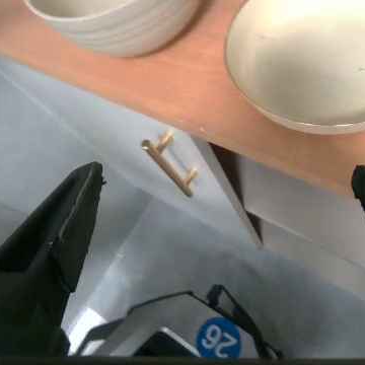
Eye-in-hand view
From the camera's viewpoint, the closer of the shallow bowl at (344,61) and the point at (345,223) is the shallow bowl at (344,61).
The estimated distance from the shallow bowl at (344,61) to the point at (317,90) is 30 mm.
The extra depth of the point at (152,334) over the point at (148,17) is 503 mm.
